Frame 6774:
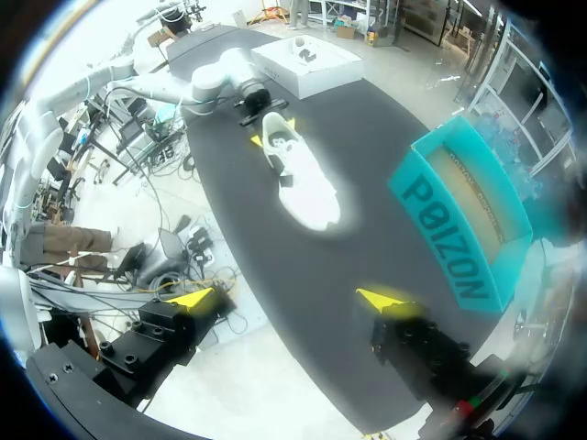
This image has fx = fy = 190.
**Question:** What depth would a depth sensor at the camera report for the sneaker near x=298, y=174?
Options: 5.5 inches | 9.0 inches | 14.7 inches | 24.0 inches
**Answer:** 14.7 inches

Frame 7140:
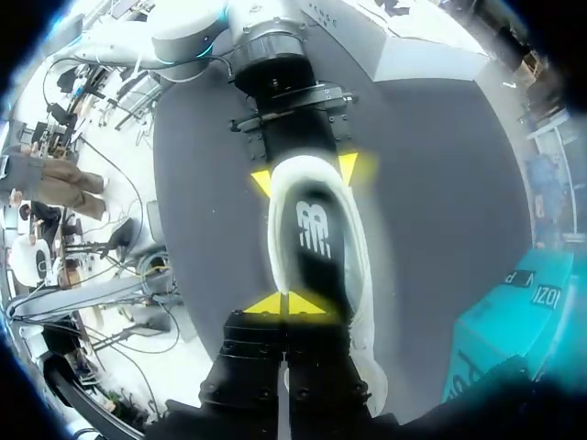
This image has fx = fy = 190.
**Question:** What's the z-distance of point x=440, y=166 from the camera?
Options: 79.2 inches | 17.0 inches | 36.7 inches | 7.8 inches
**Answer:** 7.8 inches

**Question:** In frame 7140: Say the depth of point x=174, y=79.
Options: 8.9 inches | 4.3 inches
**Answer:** 8.9 inches

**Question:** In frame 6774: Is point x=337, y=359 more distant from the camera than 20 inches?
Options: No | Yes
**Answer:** No

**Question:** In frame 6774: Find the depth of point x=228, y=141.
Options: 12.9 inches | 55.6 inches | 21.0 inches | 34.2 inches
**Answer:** 21.0 inches

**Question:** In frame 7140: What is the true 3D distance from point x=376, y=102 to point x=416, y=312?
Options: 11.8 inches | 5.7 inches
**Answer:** 11.8 inches

